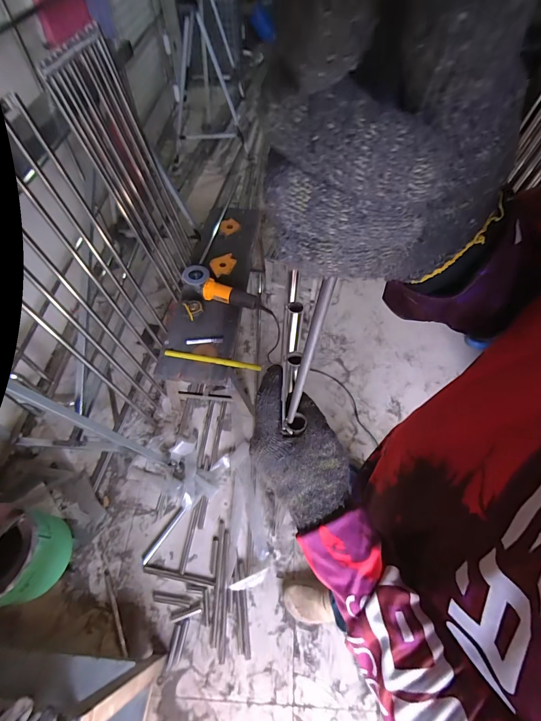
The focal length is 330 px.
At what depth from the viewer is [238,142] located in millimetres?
2393

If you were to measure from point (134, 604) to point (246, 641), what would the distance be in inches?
14.82

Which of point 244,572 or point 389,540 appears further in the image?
point 244,572

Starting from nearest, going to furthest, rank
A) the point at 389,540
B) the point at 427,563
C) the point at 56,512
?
the point at 427,563 < the point at 389,540 < the point at 56,512

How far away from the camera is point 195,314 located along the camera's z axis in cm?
117.1

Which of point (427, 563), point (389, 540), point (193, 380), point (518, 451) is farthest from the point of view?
point (193, 380)

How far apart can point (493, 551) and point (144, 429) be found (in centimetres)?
134.2

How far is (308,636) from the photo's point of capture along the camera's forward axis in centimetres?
100.0

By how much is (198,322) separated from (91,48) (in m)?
0.885

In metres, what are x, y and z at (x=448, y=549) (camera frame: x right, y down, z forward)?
(0.126, 0.134, 0.232)

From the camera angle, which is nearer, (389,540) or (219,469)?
(389,540)

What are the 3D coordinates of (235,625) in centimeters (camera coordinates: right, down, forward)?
(-10.9, 82.2, 101.6)

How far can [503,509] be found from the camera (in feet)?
0.668

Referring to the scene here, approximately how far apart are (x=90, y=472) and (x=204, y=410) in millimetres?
484

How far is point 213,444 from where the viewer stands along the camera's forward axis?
4.369 ft

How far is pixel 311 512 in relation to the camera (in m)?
0.281

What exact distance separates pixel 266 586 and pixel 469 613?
1.049 metres

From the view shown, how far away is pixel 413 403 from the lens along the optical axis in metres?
1.404

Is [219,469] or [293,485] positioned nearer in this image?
[293,485]

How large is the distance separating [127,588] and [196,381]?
0.711 meters

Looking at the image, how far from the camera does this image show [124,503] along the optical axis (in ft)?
3.950

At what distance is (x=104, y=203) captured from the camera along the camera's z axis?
1.660m

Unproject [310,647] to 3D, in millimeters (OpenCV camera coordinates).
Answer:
(120, 865, 985)
